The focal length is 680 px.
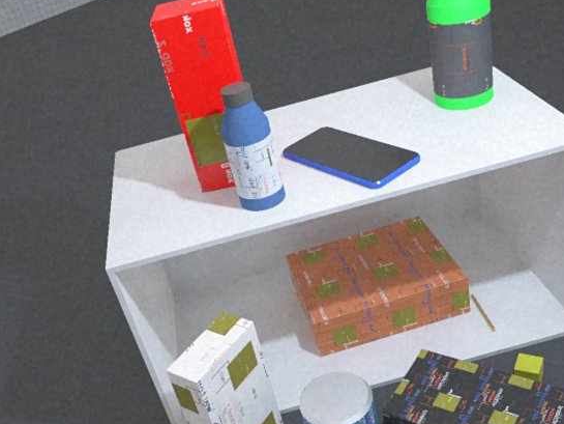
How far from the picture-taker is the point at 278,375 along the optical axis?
2.811 feet

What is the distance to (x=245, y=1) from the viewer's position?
2549 mm

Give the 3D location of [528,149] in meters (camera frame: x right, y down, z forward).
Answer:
(0.251, -0.063, 0.700)

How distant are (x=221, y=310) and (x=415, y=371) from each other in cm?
34.6

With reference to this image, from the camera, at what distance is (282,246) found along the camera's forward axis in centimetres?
103.5

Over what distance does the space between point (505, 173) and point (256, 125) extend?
1.404 feet

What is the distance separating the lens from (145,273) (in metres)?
0.853

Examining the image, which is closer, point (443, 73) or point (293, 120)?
point (443, 73)

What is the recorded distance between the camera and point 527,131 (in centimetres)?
73.4

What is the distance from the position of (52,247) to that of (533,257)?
2.790 feet

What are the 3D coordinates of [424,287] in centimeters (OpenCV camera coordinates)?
(18.0, 9.5, 85.6)

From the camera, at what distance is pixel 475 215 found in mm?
1069

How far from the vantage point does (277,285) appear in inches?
40.05

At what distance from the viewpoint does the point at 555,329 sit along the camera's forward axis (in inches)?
32.74

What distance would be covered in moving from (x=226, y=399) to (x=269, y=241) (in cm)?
38.0
